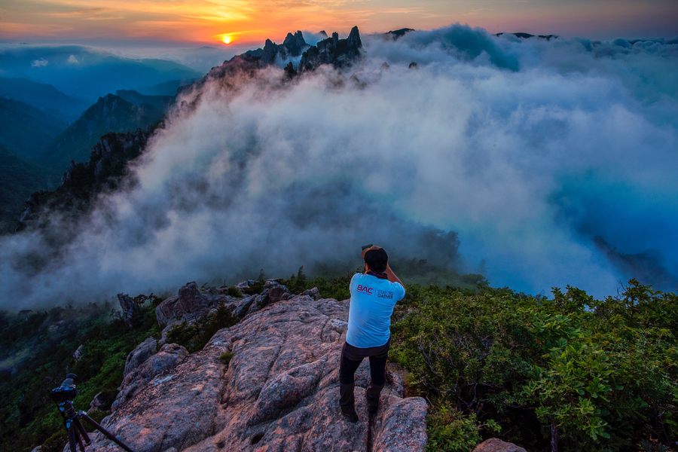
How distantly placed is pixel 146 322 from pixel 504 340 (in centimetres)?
8706

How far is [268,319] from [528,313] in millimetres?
16511

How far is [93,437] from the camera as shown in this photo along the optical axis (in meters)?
11.9

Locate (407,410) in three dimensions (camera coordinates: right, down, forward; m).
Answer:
(1.61, 4.36, 6.75)

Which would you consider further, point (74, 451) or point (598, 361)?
point (74, 451)

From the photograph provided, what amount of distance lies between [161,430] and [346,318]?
449 inches

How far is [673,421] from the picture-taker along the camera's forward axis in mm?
5102

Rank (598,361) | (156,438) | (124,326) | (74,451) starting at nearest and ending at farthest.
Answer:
(598,361) → (74,451) → (156,438) → (124,326)

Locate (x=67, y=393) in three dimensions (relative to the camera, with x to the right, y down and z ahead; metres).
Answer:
(-6.47, 3.99, 6.82)

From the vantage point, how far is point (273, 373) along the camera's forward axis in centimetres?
1244

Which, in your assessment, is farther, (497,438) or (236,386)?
(236,386)

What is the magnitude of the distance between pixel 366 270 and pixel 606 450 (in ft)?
16.9

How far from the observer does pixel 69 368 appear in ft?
236

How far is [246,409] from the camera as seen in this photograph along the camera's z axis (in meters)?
10.6

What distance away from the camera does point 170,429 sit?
10266 millimetres

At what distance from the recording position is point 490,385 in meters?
7.19

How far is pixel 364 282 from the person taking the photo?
6.41 meters

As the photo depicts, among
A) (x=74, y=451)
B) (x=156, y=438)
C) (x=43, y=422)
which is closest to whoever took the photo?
(x=74, y=451)

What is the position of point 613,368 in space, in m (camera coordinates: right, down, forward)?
(5.25, 2.73, 5.48)

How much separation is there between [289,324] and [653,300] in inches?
654

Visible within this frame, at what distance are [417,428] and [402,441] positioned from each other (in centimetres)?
43

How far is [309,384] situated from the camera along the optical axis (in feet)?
31.0

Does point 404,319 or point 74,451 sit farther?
point 404,319
